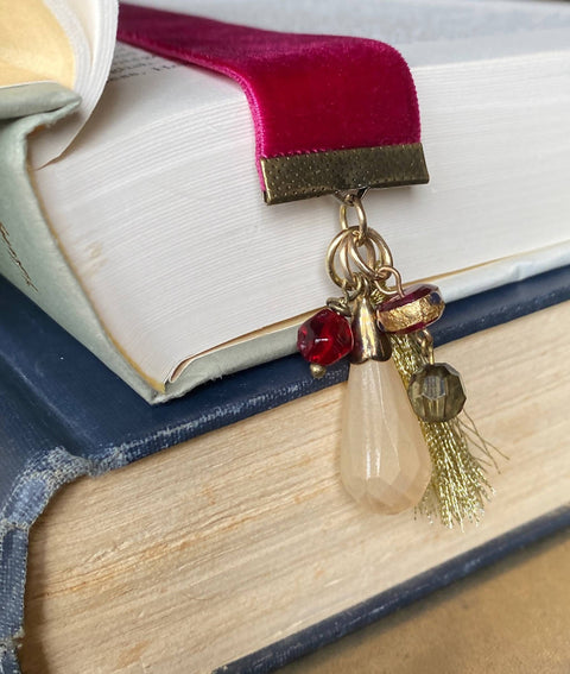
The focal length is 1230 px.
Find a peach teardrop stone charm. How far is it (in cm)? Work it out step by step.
Position in the image: (381, 441)
Opposite edges: (369, 360), (393, 512)
Apparent span = sqrt((393 - 369)^2 + (512 - 360)^2) = 154 px
True span: about 2.3 cm
Depth = focal length * true span / apparent span = 1230 * 2.3 / 154 = 18.4 cm
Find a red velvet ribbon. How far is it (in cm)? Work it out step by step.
Position in the image: (293, 80)
Opposite edges: (120, 20), (419, 125)
Apparent span = sqrt((419 - 120)^2 + (125 - 20)^2) = 317 px
True span: about 4.7 cm
Depth = focal length * true span / apparent span = 1230 * 4.7 / 317 = 18.2 cm
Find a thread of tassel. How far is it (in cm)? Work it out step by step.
Position in the image: (449, 454)
Opposite edges: (406, 335), (473, 521)
Apparent span = sqrt((473 - 406)^2 + (521 - 335)^2) = 198 px
True span: about 3.2 cm
Depth = focal length * true span / apparent span = 1230 * 3.2 / 198 = 19.9 cm
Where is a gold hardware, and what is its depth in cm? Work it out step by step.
Position in the image: (342, 171)
Opposite edges: (264, 180), (424, 162)
Apparent span = sqrt((424 - 264)^2 + (180 - 162)^2) = 161 px
True span: about 2.3 cm
Depth = focal length * true span / apparent span = 1230 * 2.3 / 161 = 17.6 cm
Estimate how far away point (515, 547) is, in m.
0.221
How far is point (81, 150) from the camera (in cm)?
16.5
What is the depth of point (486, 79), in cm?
19.6
